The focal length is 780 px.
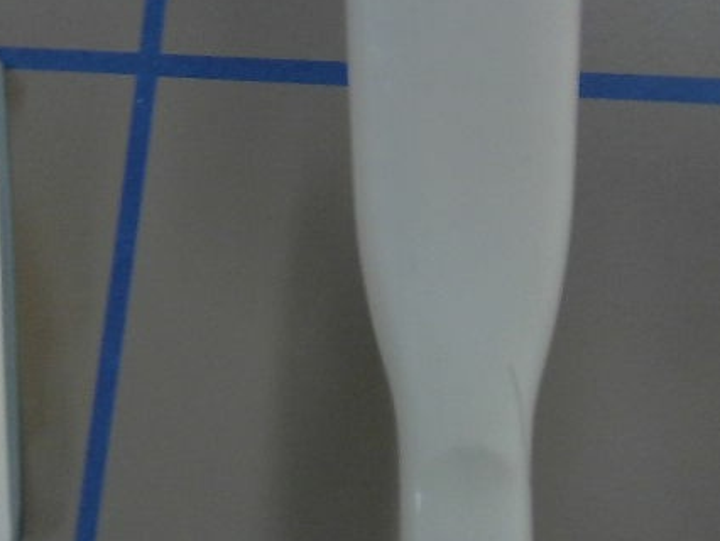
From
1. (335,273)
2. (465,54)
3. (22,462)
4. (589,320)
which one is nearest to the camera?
(465,54)

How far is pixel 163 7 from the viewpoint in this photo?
1.141ft

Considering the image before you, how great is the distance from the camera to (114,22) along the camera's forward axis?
35.2 centimetres

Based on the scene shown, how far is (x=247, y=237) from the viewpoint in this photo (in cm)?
33.5

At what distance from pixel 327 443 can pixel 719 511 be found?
15.5cm

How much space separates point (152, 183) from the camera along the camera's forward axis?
345mm

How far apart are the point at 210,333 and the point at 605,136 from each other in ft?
0.60

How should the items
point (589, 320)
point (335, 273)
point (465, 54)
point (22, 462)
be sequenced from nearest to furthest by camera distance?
point (465, 54), point (589, 320), point (335, 273), point (22, 462)

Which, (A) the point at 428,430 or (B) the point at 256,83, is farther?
(B) the point at 256,83

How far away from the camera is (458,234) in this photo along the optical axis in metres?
0.13

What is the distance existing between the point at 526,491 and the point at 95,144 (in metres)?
0.28

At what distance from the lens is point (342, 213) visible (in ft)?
1.07

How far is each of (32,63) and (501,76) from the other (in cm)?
29.8

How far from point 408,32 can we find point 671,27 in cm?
21.9

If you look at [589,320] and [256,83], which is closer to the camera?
[589,320]

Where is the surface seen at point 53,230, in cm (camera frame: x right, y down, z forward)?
(-13.6, -1.8, 35.5)

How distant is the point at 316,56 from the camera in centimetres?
33.2

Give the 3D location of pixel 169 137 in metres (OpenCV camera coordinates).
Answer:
(-0.083, -0.058, 0.344)

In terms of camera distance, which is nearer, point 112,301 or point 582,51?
point 582,51

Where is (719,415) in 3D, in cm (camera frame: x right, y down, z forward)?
(13.8, 5.5, 29.3)

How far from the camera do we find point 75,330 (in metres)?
0.35

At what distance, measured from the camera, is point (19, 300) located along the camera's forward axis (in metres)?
0.36

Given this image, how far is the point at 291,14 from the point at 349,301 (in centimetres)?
12.5
